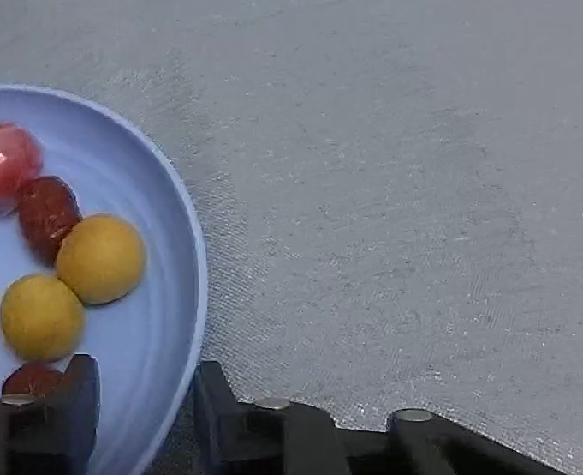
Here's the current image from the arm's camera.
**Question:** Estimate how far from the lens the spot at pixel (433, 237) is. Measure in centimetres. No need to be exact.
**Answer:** 22 centimetres

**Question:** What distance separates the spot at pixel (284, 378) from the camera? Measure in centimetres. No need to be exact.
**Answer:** 19 centimetres

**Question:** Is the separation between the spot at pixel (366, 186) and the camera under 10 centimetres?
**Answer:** No

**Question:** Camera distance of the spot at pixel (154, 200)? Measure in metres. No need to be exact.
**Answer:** 0.21 metres

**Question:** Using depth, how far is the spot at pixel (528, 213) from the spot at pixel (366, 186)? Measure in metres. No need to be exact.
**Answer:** 0.06 metres

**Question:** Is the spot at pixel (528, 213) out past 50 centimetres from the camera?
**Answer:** No

